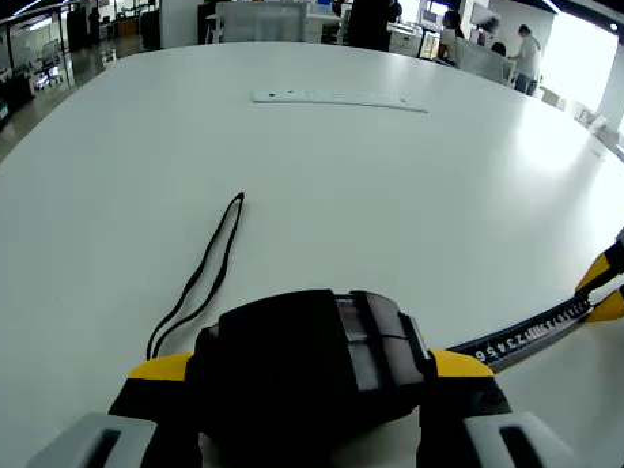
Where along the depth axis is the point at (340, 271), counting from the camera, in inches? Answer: 7 inches
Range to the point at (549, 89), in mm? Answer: 3502 millimetres
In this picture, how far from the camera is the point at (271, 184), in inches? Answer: 10 inches
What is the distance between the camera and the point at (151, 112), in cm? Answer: 34 centimetres
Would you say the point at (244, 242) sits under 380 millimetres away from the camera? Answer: yes
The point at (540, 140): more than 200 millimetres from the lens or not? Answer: yes
